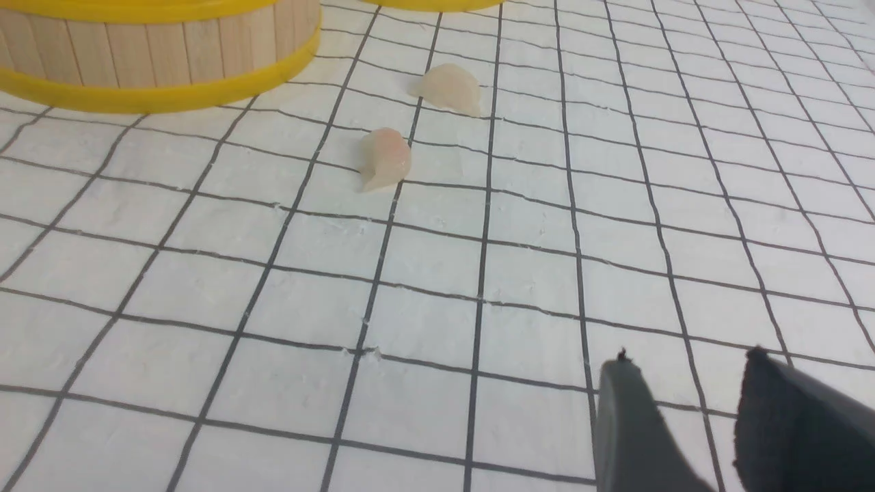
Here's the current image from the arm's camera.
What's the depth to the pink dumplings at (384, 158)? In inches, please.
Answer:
13.6 inches or so.
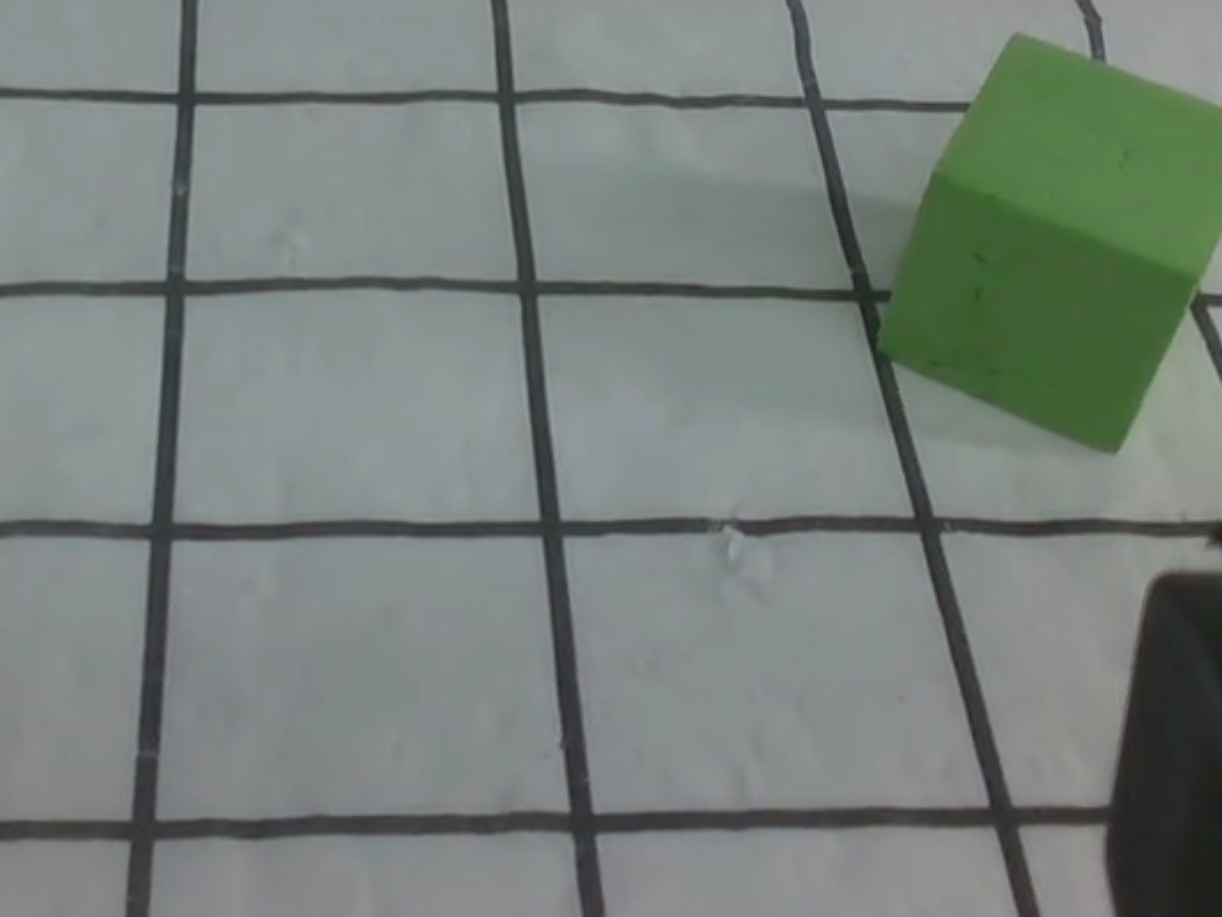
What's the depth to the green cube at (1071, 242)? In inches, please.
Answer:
10.9 inches or so.
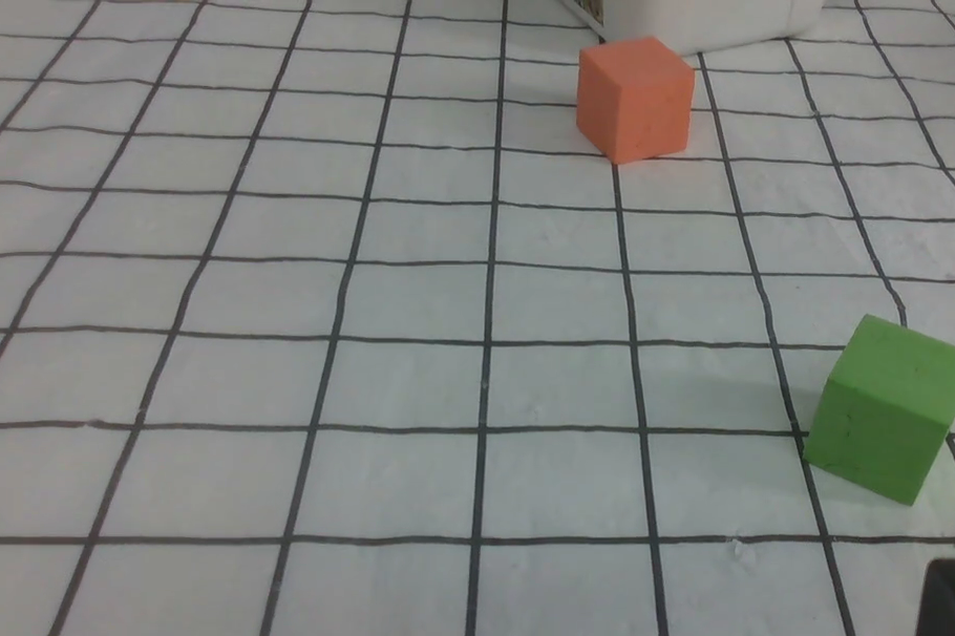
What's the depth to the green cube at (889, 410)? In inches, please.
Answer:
11.0 inches or so.
